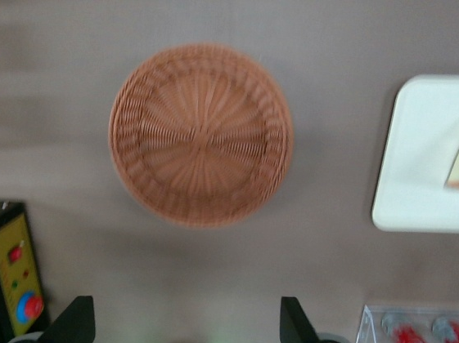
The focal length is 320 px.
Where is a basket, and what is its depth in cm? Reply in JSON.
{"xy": [200, 134], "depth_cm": 53.8}
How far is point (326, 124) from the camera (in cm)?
53.4
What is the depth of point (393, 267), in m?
0.63
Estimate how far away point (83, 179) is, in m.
0.59
